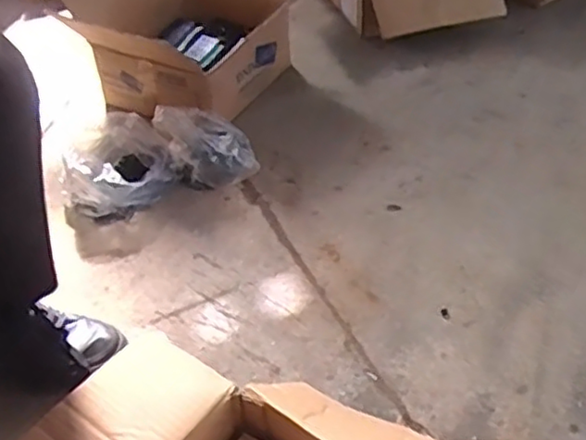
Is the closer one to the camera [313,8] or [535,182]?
[535,182]

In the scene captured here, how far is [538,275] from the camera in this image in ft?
3.195

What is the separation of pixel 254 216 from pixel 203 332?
0.793ft

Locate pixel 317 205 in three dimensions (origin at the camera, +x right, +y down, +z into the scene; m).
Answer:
(0.040, -0.025, 1.122)

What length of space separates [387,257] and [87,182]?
494mm

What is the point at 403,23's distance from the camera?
1.484 meters

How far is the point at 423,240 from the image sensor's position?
1.054m

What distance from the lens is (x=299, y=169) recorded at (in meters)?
1.198

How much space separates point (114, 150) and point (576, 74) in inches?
36.94

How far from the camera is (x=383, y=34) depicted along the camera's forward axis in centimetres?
147.6

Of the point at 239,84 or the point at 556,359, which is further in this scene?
the point at 239,84

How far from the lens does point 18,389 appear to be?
0.846m

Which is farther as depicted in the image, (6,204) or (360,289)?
(360,289)

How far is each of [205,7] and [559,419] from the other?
1083mm

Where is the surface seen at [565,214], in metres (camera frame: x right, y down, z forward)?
(0.427, -0.009, 1.061)

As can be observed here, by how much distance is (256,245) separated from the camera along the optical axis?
105.8cm

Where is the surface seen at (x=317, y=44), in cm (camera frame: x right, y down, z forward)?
(5.7, -40.2, 152.9)

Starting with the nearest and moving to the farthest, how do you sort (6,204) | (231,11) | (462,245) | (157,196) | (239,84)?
1. (6,204)
2. (462,245)
3. (157,196)
4. (239,84)
5. (231,11)

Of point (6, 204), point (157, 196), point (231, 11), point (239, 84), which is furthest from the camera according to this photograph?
point (231, 11)

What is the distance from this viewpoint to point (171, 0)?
1.530m

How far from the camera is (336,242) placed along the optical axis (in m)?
1.060

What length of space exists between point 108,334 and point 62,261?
182mm

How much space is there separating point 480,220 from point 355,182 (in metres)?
0.219
